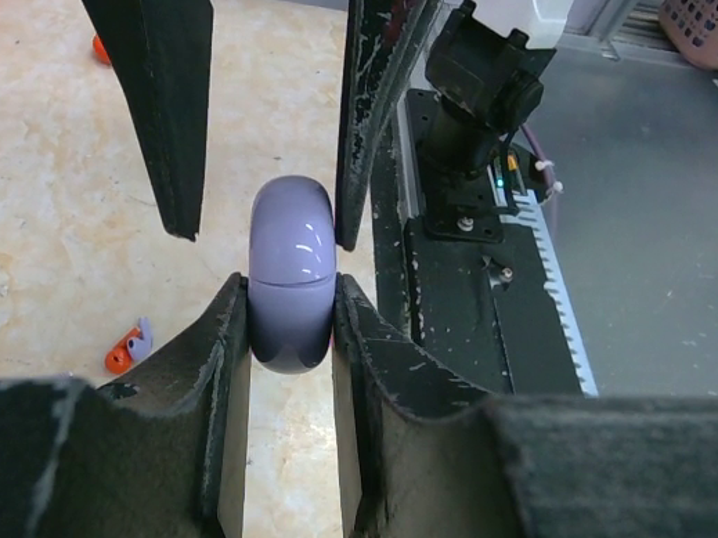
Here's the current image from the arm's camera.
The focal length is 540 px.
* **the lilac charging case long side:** 0.047 m
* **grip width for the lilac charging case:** 0.019 m
